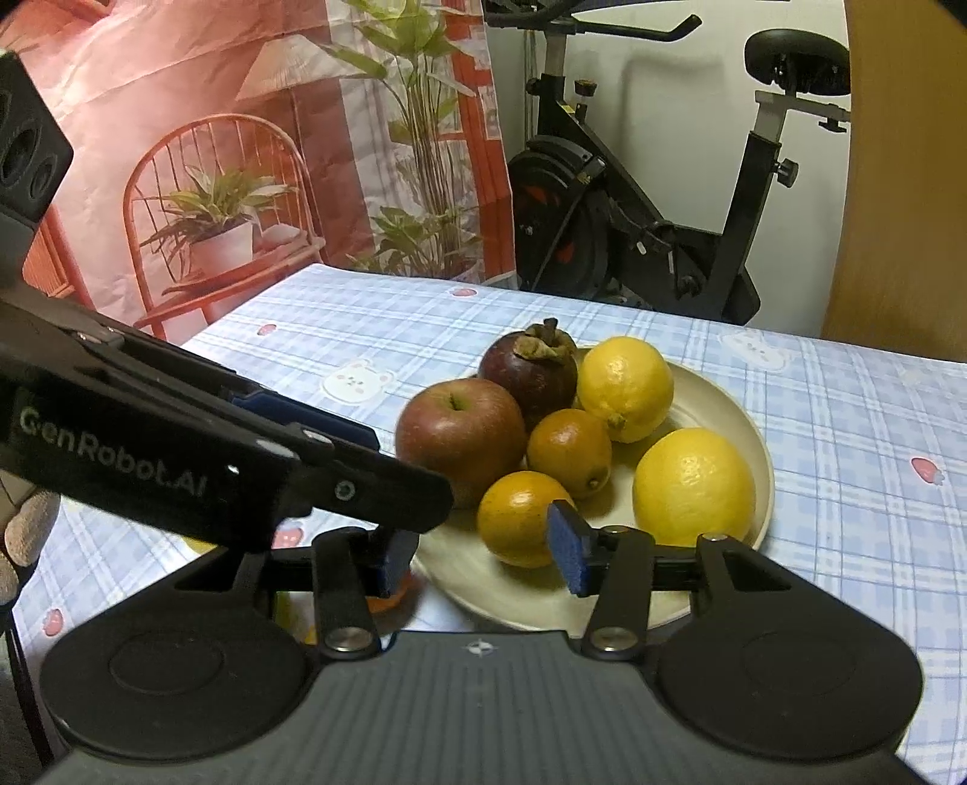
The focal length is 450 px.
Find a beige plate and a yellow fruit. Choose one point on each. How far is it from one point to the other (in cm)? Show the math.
Beige plate: pixel (518, 598), depth ≈ 17.4 cm
Yellow fruit: pixel (626, 385), depth ≈ 21.2 cm
Gap in the image plane ≈ 10.5 cm
Depth gap = 21.2 - 17.4 = 3.8 cm
Straight-line distance = √(gap in the image plane² + depth gap²) = √(10.5² + 3.8²) = 11.2 cm
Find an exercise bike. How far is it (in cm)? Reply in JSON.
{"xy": [589, 235], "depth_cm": 103.6}
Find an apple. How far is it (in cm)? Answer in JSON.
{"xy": [461, 429], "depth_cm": 19.6}
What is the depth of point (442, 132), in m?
0.895
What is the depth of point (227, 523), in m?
0.072
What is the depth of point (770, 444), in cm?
22.7
